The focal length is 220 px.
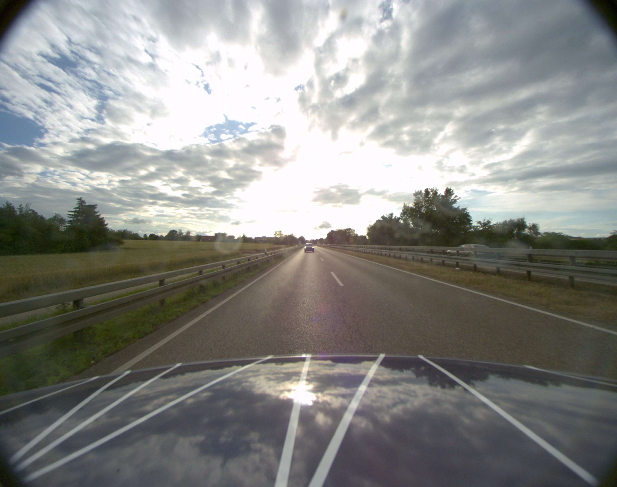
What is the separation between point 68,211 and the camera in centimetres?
3724

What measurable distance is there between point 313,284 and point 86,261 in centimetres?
2187

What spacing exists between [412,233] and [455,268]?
32405 millimetres

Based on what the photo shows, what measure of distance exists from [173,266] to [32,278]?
10197 mm

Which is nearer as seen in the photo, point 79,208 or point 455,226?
point 455,226

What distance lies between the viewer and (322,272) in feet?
40.8

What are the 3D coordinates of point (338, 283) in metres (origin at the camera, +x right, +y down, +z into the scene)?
(1.19, 1.55, 9.05)

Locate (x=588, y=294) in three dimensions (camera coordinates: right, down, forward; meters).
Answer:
(8.49, 1.48, 6.61)

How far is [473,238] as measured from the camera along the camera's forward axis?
2784cm

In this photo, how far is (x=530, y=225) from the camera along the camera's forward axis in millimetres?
69545

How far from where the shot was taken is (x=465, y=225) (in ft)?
106

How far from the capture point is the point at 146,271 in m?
17.4

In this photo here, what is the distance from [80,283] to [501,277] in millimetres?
21925

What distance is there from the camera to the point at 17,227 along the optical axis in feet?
85.7

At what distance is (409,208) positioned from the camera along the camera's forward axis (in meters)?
43.4

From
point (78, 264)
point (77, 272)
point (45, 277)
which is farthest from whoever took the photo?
point (78, 264)

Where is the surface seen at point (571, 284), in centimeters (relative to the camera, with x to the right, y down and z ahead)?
(836, 122, 692)

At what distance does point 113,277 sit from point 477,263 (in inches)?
857

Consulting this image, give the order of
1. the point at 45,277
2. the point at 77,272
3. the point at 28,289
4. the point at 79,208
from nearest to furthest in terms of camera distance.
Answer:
the point at 28,289, the point at 45,277, the point at 77,272, the point at 79,208

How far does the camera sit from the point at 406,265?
14.9 meters

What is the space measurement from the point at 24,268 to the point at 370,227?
69117 millimetres

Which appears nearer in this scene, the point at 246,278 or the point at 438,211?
the point at 246,278

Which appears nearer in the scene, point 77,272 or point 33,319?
point 33,319
